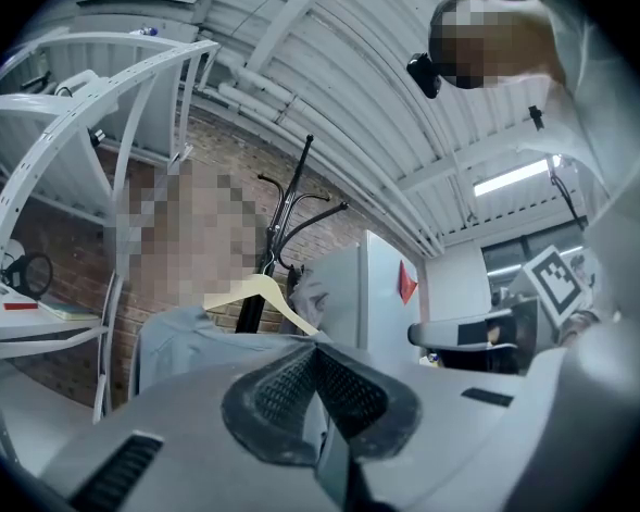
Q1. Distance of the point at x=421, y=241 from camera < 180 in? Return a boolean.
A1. True

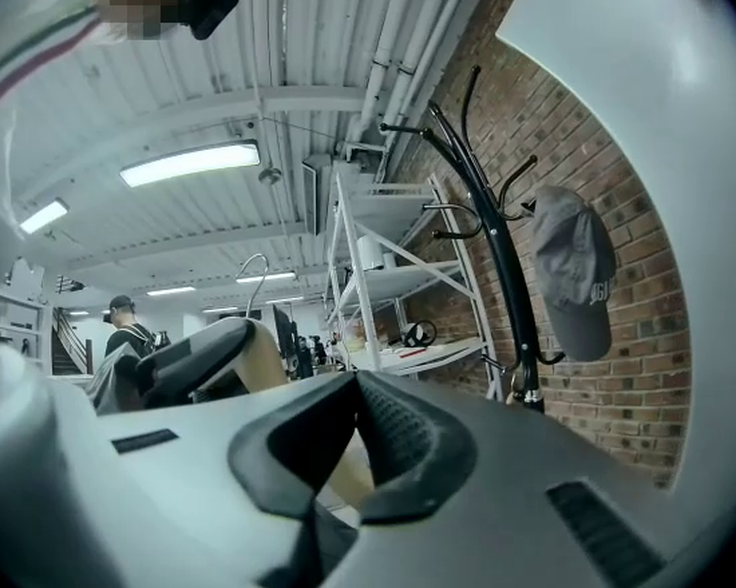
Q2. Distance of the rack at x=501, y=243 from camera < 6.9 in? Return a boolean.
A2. False

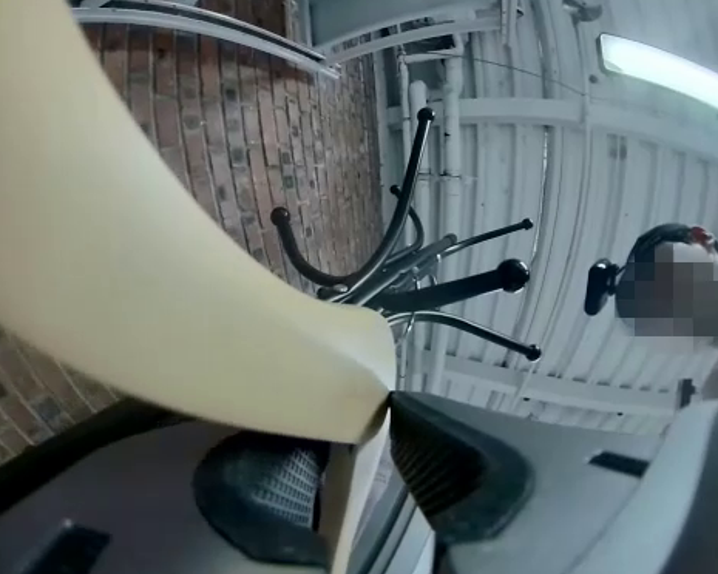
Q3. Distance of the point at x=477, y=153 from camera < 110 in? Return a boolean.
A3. True

